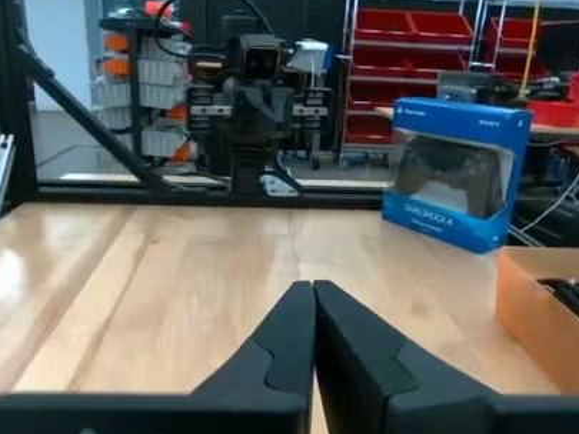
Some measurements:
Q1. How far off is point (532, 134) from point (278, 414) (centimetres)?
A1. 291.3 cm

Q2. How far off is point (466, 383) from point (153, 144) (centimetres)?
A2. 281.8 cm

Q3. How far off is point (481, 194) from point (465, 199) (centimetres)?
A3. 2.2 cm

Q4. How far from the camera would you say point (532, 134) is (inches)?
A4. 101.9 in

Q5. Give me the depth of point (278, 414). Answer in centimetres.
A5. 3.4 cm

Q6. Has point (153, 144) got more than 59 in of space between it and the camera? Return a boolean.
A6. true

